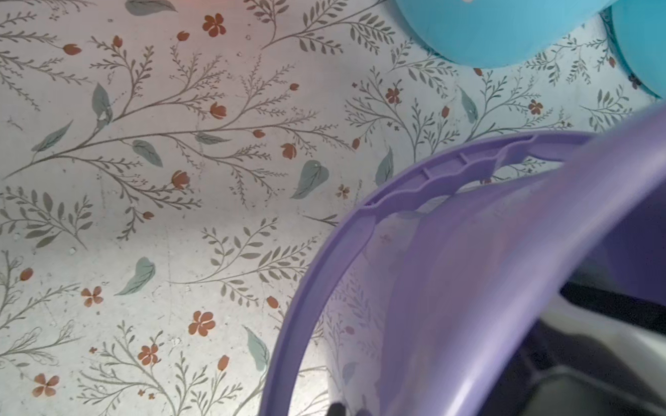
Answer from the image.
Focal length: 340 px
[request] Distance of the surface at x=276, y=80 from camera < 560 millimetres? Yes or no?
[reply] Yes.
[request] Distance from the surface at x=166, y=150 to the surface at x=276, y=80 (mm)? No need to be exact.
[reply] 92 millimetres.
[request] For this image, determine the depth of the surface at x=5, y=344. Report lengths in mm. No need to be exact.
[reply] 213 millimetres.
